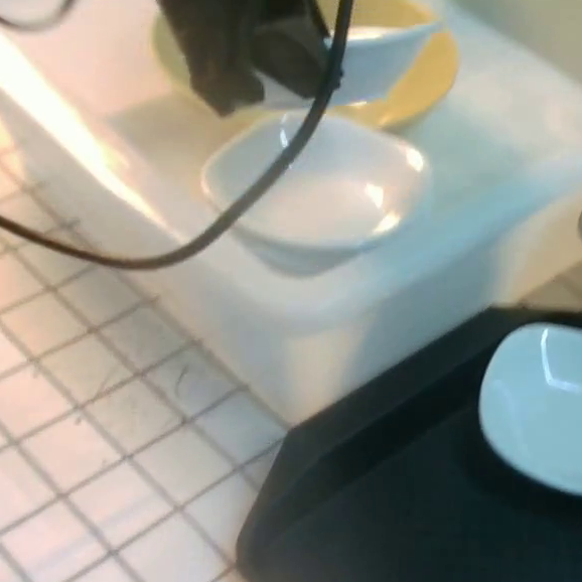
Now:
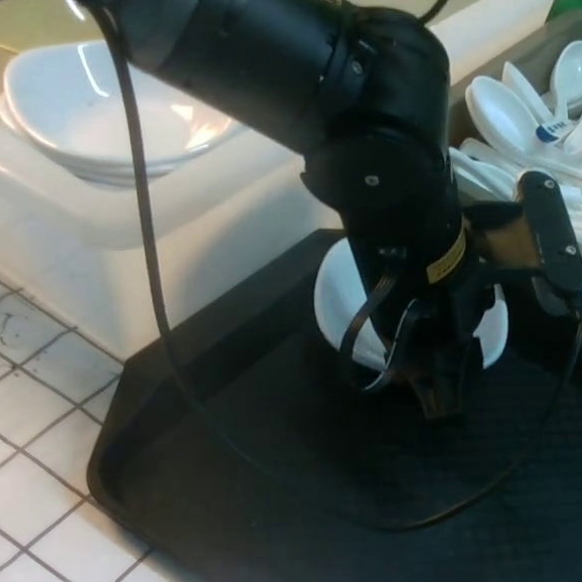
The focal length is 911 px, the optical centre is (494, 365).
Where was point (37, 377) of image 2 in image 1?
[205, 434]
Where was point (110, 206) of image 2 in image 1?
[290, 293]
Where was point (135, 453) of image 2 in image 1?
[285, 526]
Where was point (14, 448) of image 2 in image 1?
[173, 506]
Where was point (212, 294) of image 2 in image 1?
[379, 368]
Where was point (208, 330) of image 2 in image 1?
[371, 406]
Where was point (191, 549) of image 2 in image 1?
out of view
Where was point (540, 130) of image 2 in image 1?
out of view
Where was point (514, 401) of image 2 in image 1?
out of view
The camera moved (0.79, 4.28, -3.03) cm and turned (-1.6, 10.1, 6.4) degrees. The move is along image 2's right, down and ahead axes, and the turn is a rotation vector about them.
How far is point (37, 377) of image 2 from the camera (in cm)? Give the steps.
Same point in image 1: (205, 434)
Lens distortion: small
With the camera's turn undone = (205, 434) rotated by (1.6, -10.1, -6.4) degrees = (26, 456)
Disparity in y = 456 − 377 = 79 px
Pixels from centre = 456 − 365 = 91 px
Depth = (focal length × move down − pixels from centre × move ahead) ÷ disparity = (911 × 4.28 − 91 × (-3.03)) ÷ 79 = (3899.08 − (-275.73)) ÷ 79 = 4174.81 ÷ 79 = 52.8 cm
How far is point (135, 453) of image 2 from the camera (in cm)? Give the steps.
Same point in image 1: (285, 526)
Lens distortion: small
With the camera's turn undone = (285, 526) rotated by (1.6, -10.1, -6.4) degrees = (128, 541)
Disparity in y = 541 − 453 = 88 px
Pixels from centre = 541 − 365 = 176 px
Depth = (focal length × move down − pixels from centre × move ahead) ÷ disparity = (911 × 4.28 − 176 × (-3.03)) ÷ 88 = (3899.08 − (-533.28)) ÷ 88 = 4432.36 ÷ 88 = 50.4 cm
